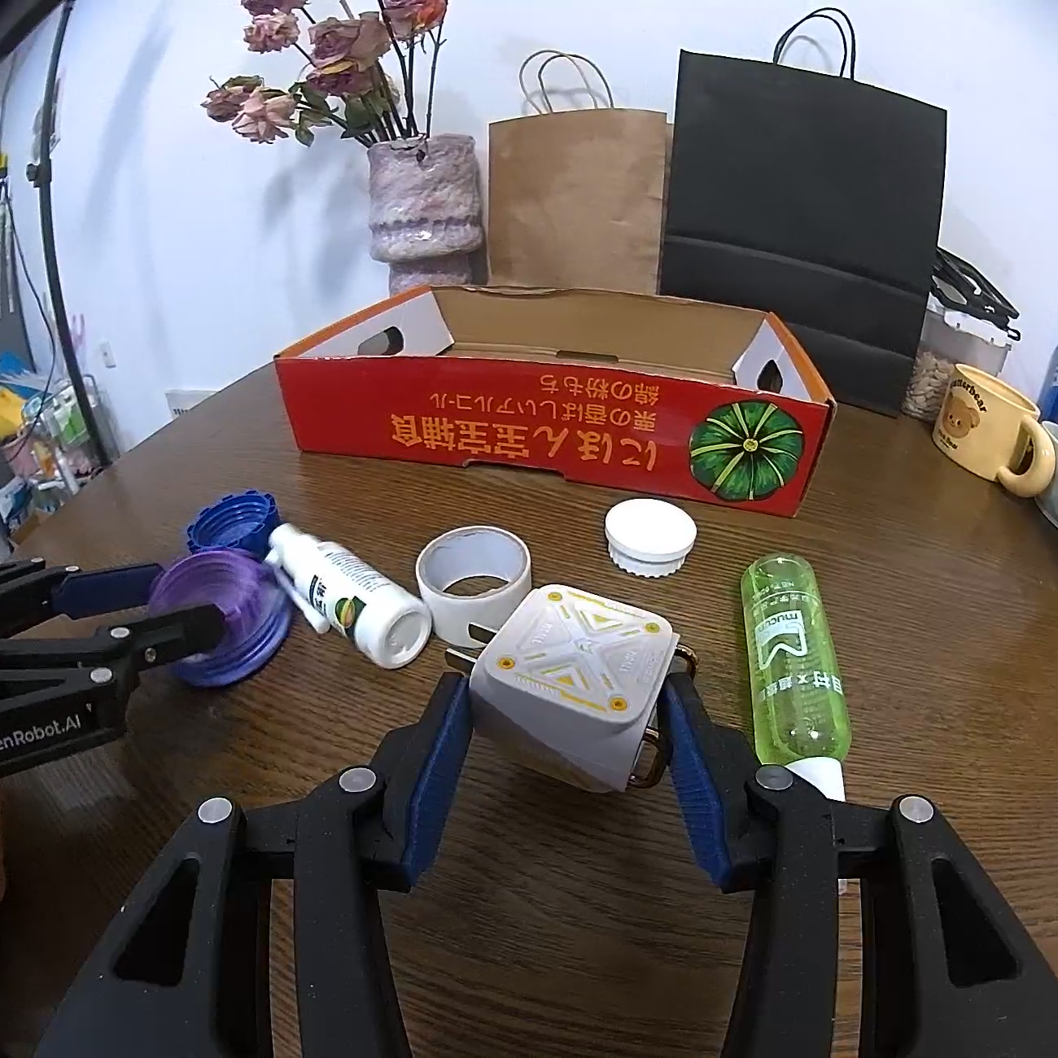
Question: If tape were laid horizontally from the left edge of the picture, which would it reach only using more tape, the green bottle at pixel (x=801, y=718) or the yellow mug?
[a] the yellow mug [b] the green bottle
Answer: a

Question: Reading this photo left to right like a line of text, which comes first, the yellow mug or the green bottle at pixel (x=801, y=718)?
[a] the green bottle [b] the yellow mug
Answer: a

Question: If the camera faces along -z, as in OpenGL, which would have the smaller z coordinate, the white cap at pixel (x=652, y=534) or the white plug adapter?
[a] the white plug adapter [b] the white cap
Answer: b

Question: Sorting the white cap at pixel (x=652, y=534) and the white tape roll by pixel x in descending order, which comes first, the white tape roll or the white cap at pixel (x=652, y=534)?
[a] the white cap [b] the white tape roll
Answer: a

Question: A time-of-flight sensor at the camera times light round trips. Which gives the longer round trip: the white plug adapter or the white tape roll?
[a] the white tape roll [b] the white plug adapter
Answer: a

Question: Suppose both were swapped for identical balls at the same spots. Which ball would appear larger, the yellow mug or the green bottle at pixel (x=801, y=718)?
[a] the green bottle [b] the yellow mug
Answer: a

